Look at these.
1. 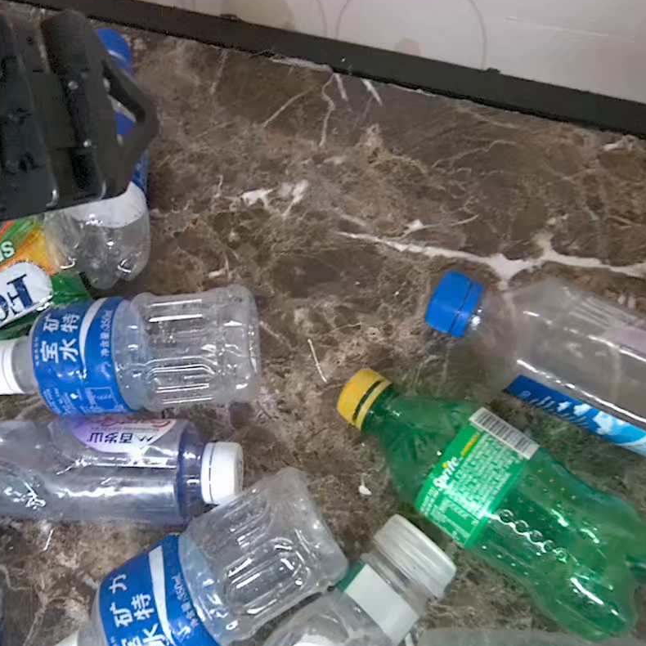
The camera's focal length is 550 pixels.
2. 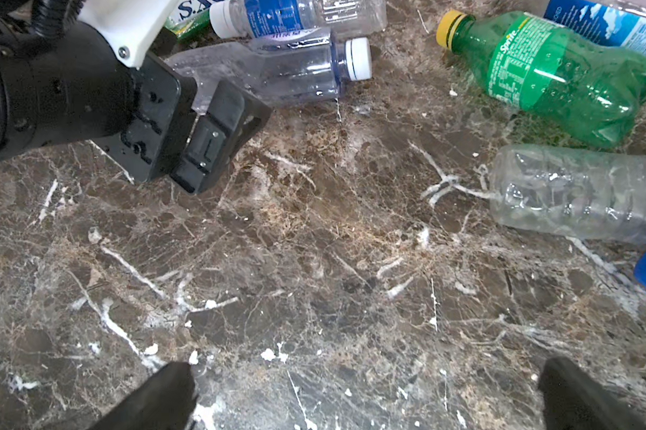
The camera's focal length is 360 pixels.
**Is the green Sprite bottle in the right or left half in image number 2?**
Right

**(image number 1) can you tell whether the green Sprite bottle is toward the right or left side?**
Right

